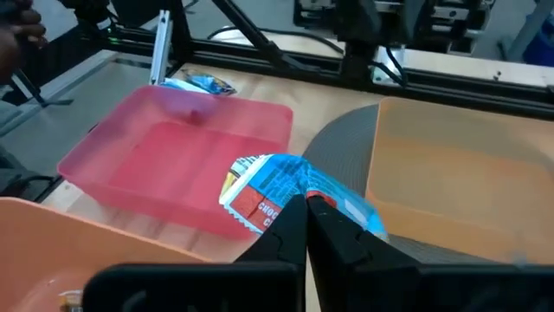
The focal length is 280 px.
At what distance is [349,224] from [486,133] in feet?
1.36

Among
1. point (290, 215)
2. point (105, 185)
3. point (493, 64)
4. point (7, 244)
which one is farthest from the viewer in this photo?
point (493, 64)

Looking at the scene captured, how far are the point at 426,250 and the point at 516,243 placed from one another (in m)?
0.10

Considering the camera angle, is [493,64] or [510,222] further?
[493,64]

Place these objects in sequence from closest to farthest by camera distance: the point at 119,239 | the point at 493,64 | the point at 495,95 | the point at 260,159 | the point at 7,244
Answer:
the point at 260,159 → the point at 119,239 → the point at 7,244 → the point at 495,95 → the point at 493,64

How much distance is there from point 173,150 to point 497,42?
8.789 ft

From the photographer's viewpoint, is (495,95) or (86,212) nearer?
(86,212)

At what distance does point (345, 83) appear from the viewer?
1.680 ft

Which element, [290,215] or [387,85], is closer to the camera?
[290,215]

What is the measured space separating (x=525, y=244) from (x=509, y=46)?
8.168 feet

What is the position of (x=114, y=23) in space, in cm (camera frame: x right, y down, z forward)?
(-39.6, -32.4, 66.7)

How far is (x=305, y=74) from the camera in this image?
530 millimetres

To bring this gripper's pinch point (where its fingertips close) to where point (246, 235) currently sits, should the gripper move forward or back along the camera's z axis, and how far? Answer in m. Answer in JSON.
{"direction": "forward", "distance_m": 0.211}

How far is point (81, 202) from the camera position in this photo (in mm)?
371

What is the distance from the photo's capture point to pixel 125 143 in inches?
16.54

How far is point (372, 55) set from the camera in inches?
18.72

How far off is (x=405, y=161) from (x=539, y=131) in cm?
17.3

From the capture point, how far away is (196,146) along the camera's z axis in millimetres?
431

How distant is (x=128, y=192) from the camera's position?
1.045ft

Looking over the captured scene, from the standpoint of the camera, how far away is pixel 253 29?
50.7 centimetres

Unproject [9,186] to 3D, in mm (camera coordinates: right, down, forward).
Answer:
(-342, 37, 351)

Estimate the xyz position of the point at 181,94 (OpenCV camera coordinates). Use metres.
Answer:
(-0.153, -0.099, 0.439)

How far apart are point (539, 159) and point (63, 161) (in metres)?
0.61

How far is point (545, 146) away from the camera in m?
0.37

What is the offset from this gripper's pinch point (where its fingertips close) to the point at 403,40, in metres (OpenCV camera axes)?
(0.118, -0.139, 0.174)

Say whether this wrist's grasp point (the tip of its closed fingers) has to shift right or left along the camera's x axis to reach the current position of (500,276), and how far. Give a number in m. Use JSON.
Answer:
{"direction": "right", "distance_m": 0.017}

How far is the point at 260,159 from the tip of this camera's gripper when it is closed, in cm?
2.6
